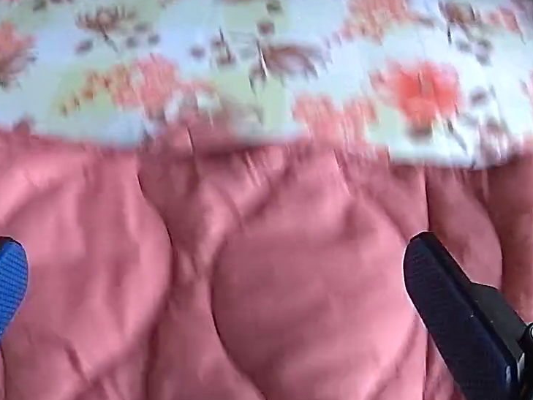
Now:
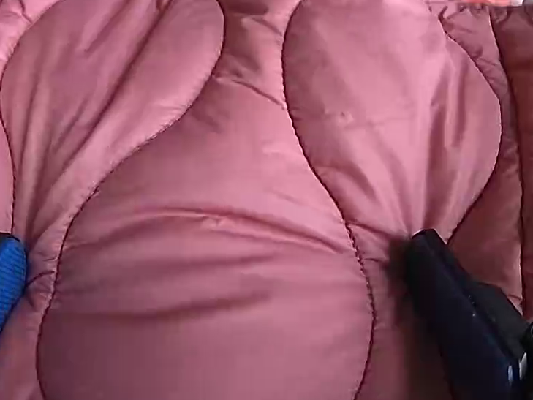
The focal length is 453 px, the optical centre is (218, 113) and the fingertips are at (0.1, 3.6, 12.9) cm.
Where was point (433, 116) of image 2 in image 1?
[361, 311]
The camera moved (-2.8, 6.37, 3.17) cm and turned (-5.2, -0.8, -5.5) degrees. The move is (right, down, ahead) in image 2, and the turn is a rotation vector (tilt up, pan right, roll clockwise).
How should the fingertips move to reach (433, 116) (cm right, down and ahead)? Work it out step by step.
Same point in image 1: (361, 311)
Lens distortion: too large to triangulate
Estimated depth ~ 12.6 cm
Right of the camera ~ 6.5 cm
Down from the camera ~ 0.1 cm
From the fingertips = (right, down, depth) - fingertips = (6.5, 0.1, 12.6) - (0.1, 3.6, 12.9) = (6.4, -3.5, -0.3) cm
Between the fingers? no
